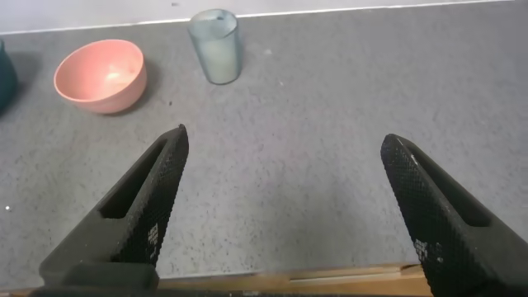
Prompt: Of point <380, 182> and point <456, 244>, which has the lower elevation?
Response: point <380, 182>

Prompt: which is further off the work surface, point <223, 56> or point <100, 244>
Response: point <100, 244>

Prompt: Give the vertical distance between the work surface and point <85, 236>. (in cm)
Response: 30.7

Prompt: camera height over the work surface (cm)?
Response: 37.7

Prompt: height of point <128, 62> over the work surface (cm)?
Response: 4.3

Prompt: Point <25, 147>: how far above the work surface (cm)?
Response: 0.0

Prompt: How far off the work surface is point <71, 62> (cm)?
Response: 7.0

